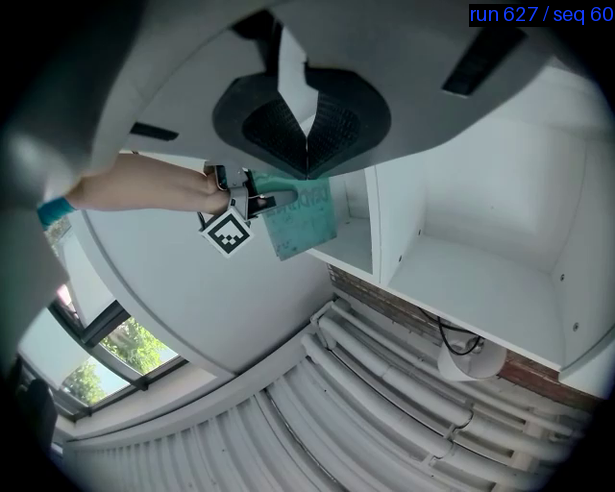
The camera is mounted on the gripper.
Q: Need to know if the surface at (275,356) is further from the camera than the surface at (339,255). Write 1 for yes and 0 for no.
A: 1
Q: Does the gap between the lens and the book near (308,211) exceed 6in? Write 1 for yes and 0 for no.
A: 1
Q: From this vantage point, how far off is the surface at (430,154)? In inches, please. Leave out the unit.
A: 9.4
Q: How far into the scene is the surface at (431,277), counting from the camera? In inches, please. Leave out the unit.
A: 9.0
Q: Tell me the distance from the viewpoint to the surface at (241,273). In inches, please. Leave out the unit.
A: 28.0
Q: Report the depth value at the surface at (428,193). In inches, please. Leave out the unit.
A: 11.4
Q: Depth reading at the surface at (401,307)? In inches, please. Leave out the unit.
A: 25.8
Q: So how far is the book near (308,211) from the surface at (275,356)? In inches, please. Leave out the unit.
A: 42.8
